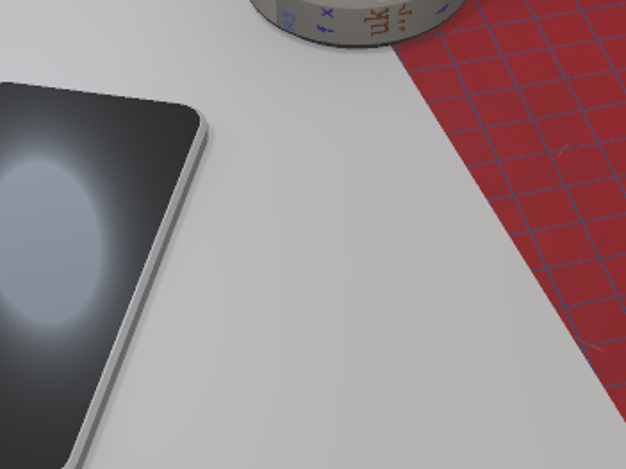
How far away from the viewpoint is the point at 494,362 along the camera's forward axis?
1.941 feet

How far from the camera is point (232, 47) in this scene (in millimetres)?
692

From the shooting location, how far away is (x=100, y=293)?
0.602 metres

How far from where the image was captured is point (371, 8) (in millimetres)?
674

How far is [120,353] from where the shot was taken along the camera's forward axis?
23.16 inches

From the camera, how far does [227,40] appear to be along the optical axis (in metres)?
0.694
